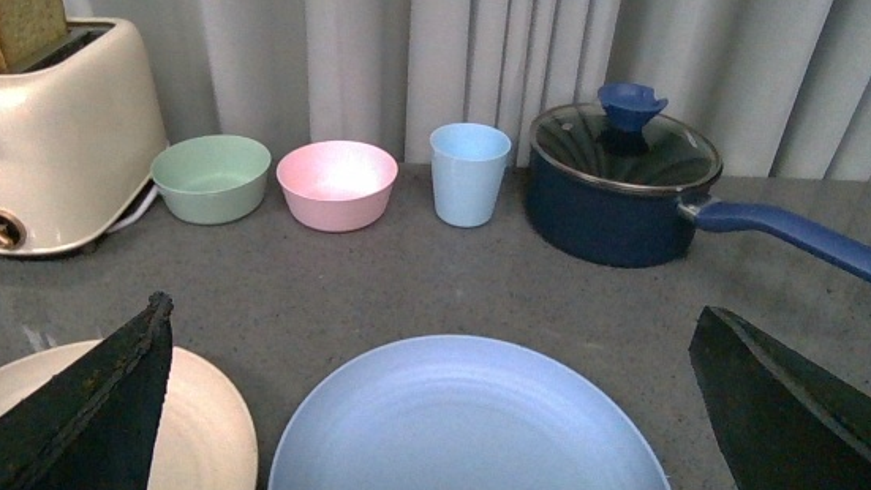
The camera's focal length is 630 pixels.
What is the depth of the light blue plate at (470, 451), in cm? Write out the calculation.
Physical size ≈ 21.5 cm
Opposite edges: (279, 444), (648, 444)
Apparent size = 648 - 279 = 369 px
Distance = focal length * physical size / apparent size = 630 * 21.5 / 369 = 36.7 cm
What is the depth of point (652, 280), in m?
0.531
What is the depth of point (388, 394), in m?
0.411
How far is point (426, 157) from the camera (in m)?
0.694
